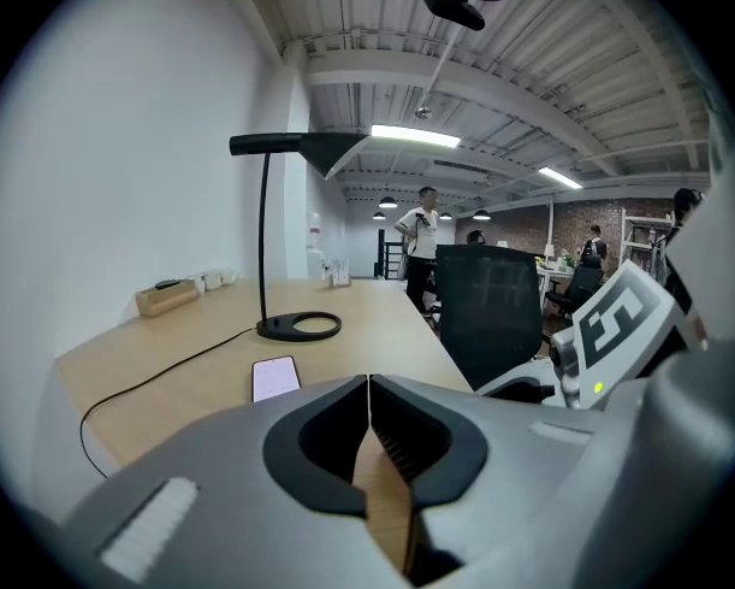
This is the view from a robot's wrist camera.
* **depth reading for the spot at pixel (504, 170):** 2.9 m.
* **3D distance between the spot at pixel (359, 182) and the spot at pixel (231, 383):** 5.2 m.
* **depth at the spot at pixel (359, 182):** 4.4 m.
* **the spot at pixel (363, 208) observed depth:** 4.8 m.
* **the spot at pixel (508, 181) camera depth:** 3.4 m.
